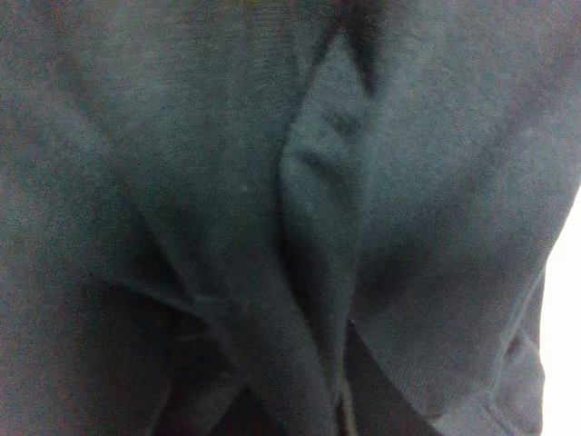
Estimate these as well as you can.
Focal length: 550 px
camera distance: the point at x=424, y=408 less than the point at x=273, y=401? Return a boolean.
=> False
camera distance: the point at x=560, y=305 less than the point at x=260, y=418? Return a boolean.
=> False
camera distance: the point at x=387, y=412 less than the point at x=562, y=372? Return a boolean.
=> True
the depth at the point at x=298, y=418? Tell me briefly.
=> I'd say 82 mm.
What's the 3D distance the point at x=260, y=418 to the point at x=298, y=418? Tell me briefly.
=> Around 6 mm, point to point.
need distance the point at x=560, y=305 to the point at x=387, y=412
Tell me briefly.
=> I'd say 100 mm.
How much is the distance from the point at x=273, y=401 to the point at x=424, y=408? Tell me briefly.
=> roughly 77 mm
